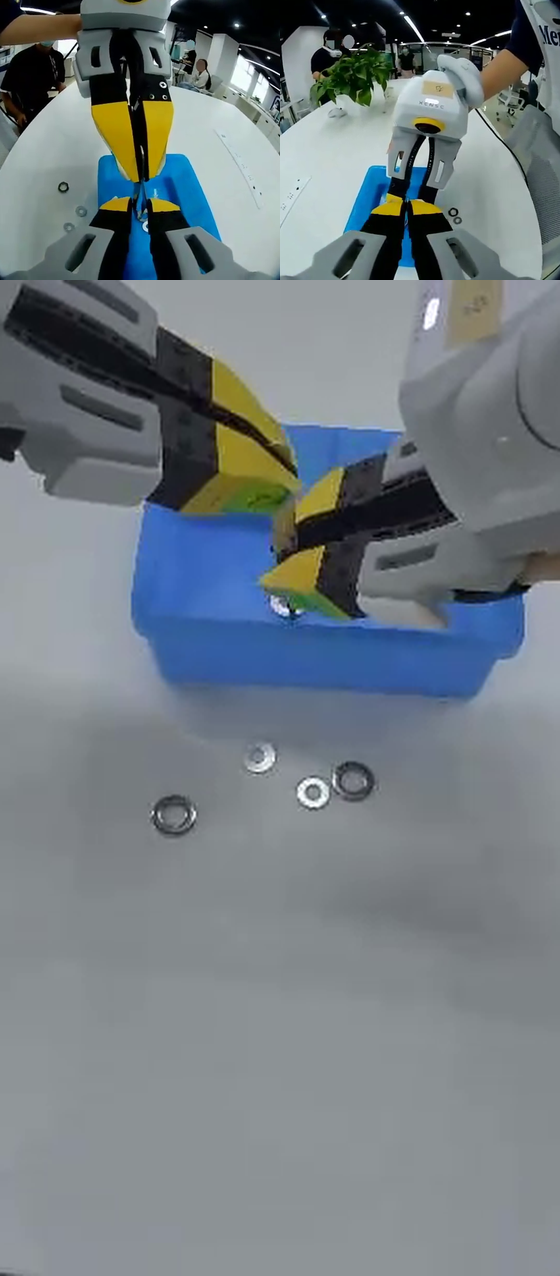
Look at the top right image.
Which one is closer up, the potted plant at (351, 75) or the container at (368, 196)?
container
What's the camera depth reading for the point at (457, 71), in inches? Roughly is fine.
4
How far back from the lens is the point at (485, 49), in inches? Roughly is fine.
176
